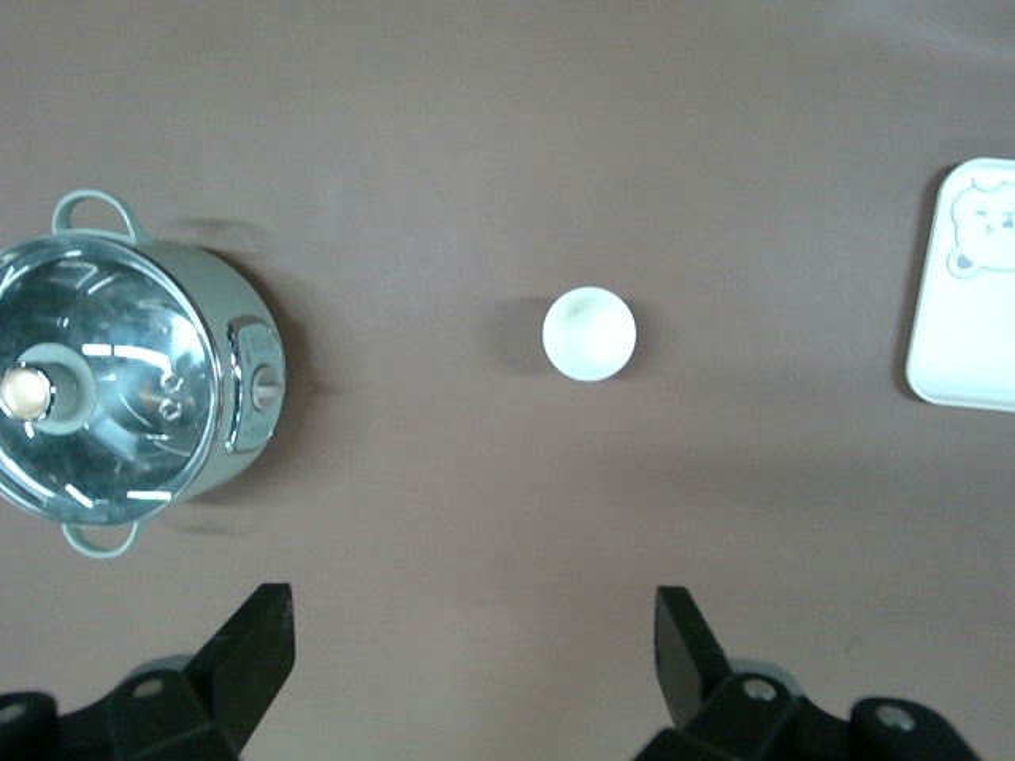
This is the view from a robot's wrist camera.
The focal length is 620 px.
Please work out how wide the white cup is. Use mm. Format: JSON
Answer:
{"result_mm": 77}
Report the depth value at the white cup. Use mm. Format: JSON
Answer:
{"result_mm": 532}
